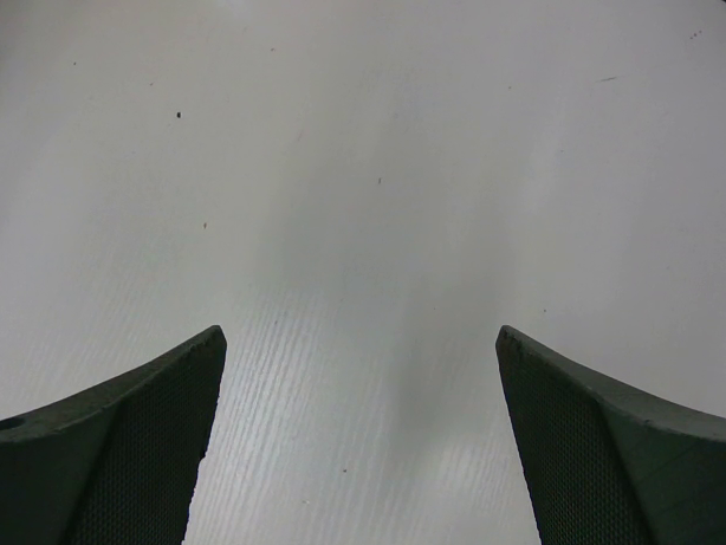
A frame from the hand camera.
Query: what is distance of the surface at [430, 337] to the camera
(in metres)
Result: ~0.273 m
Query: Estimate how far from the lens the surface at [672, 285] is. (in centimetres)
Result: ~26.4 cm
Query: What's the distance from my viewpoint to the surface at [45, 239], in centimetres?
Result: ~31.7 cm
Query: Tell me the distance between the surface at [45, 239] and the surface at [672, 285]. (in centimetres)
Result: ~40.3 cm
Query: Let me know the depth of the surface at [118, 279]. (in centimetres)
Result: ~30.4 cm
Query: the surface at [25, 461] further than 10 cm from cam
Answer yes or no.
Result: no
